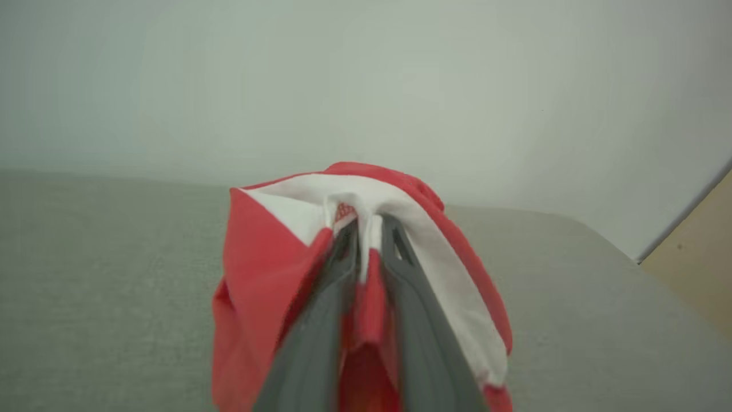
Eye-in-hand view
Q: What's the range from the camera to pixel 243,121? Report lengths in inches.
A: about 17.3 inches
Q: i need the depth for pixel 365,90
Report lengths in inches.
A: about 18.3 inches
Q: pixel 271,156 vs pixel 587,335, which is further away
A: pixel 271,156
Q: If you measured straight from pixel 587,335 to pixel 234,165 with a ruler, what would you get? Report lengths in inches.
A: about 21.8 inches
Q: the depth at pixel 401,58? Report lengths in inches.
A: about 17.7 inches
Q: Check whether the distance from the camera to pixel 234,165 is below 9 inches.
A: no
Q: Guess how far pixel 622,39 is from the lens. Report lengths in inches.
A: about 18.3 inches
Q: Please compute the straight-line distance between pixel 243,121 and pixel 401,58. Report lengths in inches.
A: about 10.8 inches
